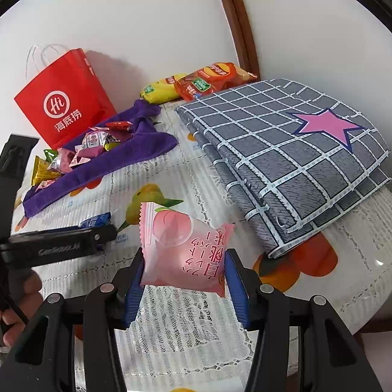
- For this image, determine the depth of the pink peach snack packet seen at (183, 250).
A) 31.8 centimetres
B) 18.1 centimetres
C) 10.3 centimetres
- C
- Give me the range from the camera to the surface at (170, 252).
A) 10.2 centimetres
B) 18.6 centimetres
- A
- The surface at (192, 168) is how far from the camera?
A) 24.8 centimetres
B) 45.7 centimetres
C) 84.4 centimetres
- A
- What's the camera's distance to the surface at (326, 133)?
A) 9.3 centimetres
B) 72.2 centimetres
C) 36.4 centimetres
D) 18.4 centimetres
- D
- Give me the range from the camera to the surface at (143, 107).
A) 18.8 centimetres
B) 38.7 centimetres
- B
